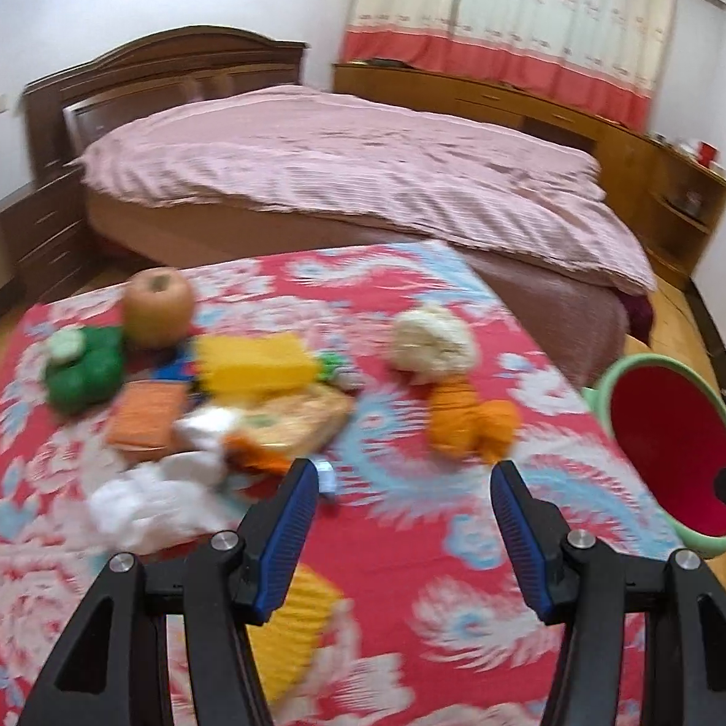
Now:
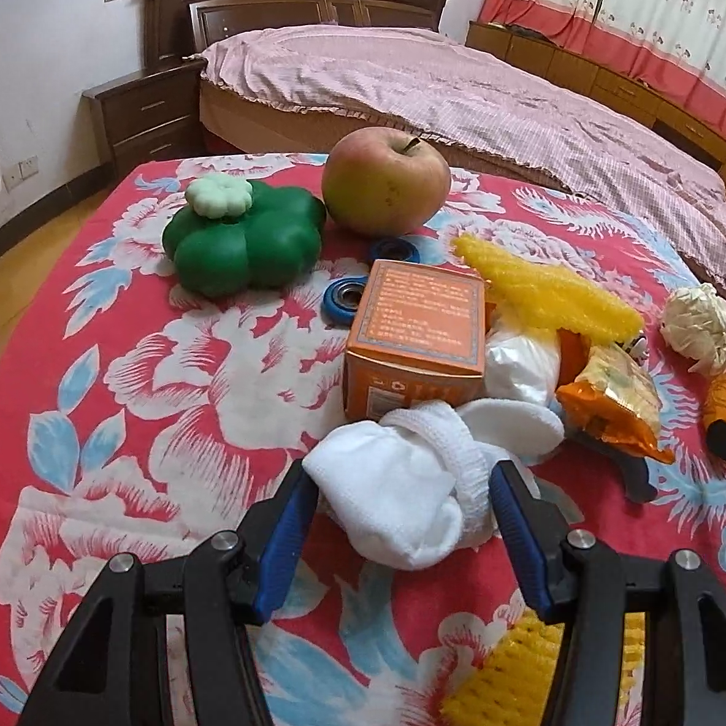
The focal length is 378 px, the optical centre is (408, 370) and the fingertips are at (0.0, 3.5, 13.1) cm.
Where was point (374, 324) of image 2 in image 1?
[121, 425]
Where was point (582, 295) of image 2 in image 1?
[249, 368]
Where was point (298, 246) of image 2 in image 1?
[108, 373]
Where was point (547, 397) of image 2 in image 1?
[217, 444]
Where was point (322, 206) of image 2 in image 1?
[124, 337]
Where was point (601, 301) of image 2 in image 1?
[275, 363]
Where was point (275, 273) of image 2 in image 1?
[99, 394]
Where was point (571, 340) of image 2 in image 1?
[263, 395]
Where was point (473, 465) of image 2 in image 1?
[157, 498]
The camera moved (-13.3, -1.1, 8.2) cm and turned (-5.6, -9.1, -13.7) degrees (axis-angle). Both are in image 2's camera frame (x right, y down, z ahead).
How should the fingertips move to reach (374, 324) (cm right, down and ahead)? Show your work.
In image 1: (121, 425)
Lens distortion: too large to triangulate
Depth by eye: about 12.1 cm
Right of the camera = (x - centre x) * depth / focal length = (374 - 408) * 12.1 / 378 = -1.1 cm
Down from the camera = (y - centre y) * depth / focal length = (324 - 370) * 12.1 / 378 = -1.5 cm
From the fingertips = (right, down, depth) - fingertips = (-1.1, -1.5, 12.1) - (0.0, 3.5, 13.1) = (-1.1, -5.0, -1.0) cm
Would closing now pinch that exact spot? no
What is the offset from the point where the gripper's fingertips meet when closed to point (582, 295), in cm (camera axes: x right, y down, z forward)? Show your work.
In image 1: (249, 368)
Lens distortion: too large to triangulate
Depth by eye: about 15.7 cm
Right of the camera: about 7.9 cm
Down from the camera: about -3.4 cm
From the fingertips = (right, down, depth) - fingertips = (7.9, -3.4, 15.7) - (0.0, 3.5, 13.1) = (7.9, -6.9, 2.6) cm
Would closing now pinch that exact spot? no
